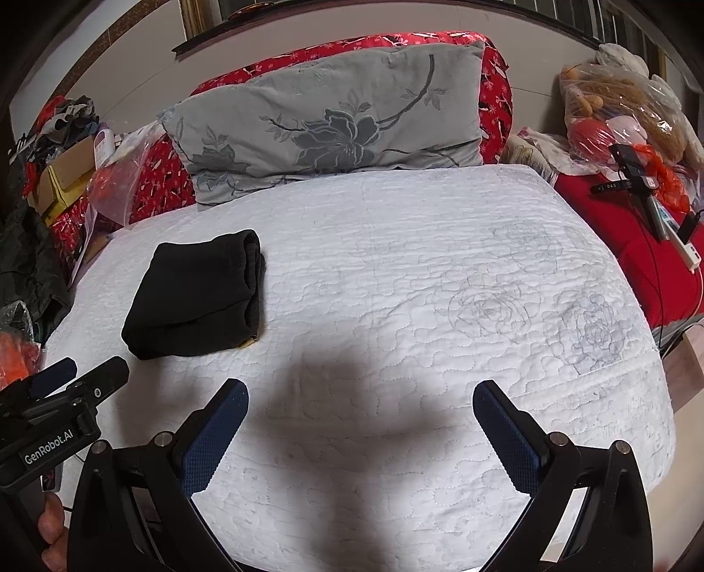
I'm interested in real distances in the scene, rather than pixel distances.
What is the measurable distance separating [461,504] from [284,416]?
163mm

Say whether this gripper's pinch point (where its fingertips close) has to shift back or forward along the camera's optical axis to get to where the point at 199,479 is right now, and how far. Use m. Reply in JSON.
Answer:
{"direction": "back", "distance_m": 0.068}

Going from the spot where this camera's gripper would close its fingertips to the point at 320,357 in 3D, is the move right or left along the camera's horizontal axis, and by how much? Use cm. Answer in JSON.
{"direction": "left", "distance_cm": 3.8}

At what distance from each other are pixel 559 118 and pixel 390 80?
0.818 meters

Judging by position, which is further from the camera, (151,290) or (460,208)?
(460,208)

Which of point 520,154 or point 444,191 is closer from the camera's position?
point 444,191

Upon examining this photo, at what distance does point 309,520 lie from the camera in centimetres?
16.0

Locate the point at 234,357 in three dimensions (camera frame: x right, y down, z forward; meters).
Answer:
(-0.129, 0.056, 0.256)

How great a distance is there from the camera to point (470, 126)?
0.413 m

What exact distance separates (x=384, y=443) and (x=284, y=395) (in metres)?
0.097

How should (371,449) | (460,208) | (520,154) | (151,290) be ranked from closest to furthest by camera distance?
(371,449)
(151,290)
(460,208)
(520,154)

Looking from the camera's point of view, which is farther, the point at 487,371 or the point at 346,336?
the point at 346,336

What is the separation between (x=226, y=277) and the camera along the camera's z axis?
0.250 metres

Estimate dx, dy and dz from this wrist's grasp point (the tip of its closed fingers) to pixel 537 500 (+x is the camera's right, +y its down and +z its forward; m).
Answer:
(0.043, 0.012, -0.087)

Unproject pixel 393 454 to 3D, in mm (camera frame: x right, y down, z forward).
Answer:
(26, 116, 185)

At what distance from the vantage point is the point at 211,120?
386 millimetres

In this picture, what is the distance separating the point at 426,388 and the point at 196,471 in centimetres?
18.7

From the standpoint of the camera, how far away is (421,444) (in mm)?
187

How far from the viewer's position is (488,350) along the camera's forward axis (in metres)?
0.225

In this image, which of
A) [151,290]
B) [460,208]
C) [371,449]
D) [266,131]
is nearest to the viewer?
[371,449]

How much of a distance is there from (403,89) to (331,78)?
130 mm

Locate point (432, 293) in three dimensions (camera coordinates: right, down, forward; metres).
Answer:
(0.075, -0.010, 0.274)

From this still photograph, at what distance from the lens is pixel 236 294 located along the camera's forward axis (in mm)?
242

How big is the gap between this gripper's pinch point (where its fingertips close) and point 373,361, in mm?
109

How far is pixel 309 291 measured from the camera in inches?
11.64

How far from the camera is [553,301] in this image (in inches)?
9.72

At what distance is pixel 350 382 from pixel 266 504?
0.133 meters
